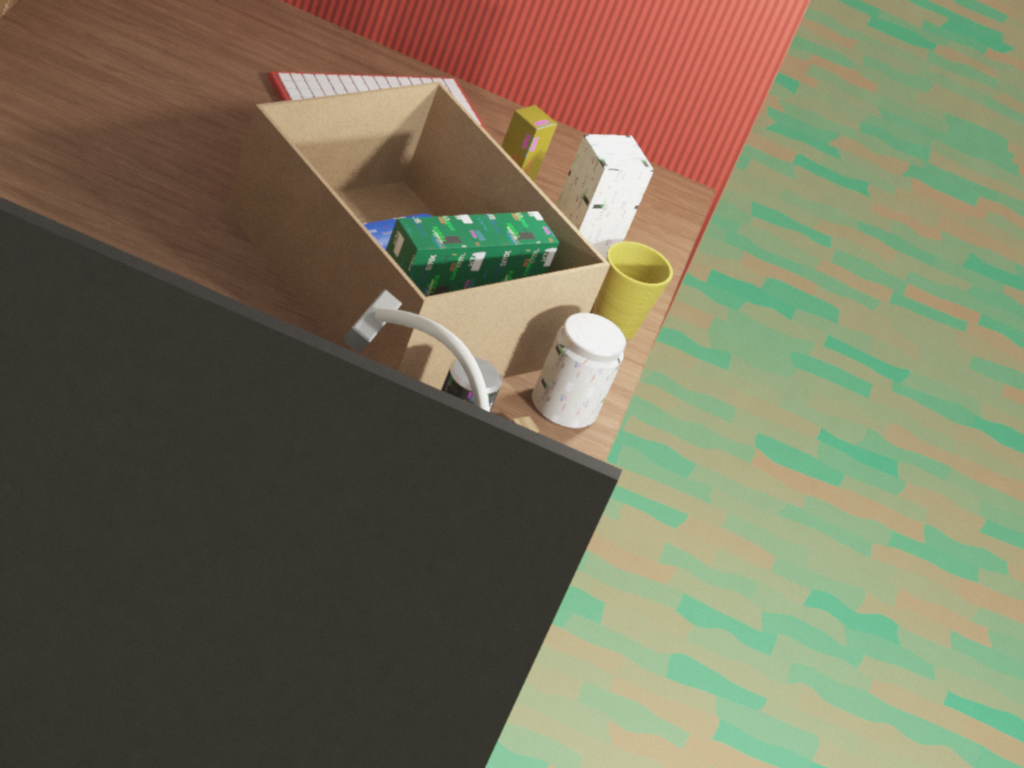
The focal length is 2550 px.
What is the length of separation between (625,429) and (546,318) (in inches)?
45.92

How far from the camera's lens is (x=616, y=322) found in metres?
3.410

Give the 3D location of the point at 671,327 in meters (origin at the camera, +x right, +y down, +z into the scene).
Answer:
(0.293, -0.104, 4.675)

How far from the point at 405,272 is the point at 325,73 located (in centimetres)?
60.5

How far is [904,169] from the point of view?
5.390 meters

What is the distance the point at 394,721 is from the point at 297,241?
25.91 inches

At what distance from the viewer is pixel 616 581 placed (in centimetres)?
408.7

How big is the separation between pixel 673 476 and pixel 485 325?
1.220 metres

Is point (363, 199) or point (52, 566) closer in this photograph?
point (52, 566)

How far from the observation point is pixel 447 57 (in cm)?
380.1

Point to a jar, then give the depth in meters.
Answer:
[579, 370], 3.189 meters

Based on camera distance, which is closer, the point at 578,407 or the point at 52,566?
the point at 52,566

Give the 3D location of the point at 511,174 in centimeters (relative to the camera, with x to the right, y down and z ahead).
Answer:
(-0.1, -27.7, 336.9)

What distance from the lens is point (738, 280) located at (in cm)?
486.5

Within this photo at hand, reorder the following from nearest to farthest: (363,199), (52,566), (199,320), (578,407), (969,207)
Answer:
(199,320), (52,566), (578,407), (363,199), (969,207)

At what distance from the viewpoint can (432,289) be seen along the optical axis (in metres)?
3.215

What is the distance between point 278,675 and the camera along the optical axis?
2.981 m

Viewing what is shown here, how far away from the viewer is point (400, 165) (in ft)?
11.573
